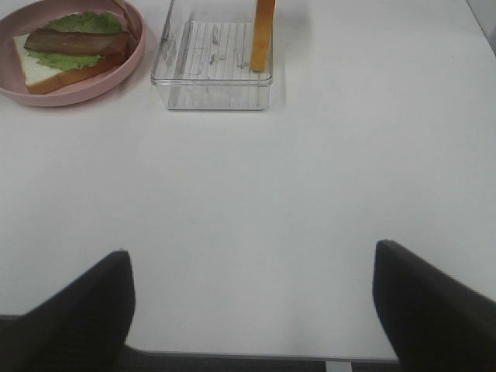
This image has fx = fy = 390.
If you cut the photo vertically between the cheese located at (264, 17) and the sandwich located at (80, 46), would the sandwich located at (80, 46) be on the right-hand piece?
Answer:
no
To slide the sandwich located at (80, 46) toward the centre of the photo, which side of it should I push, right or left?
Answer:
left
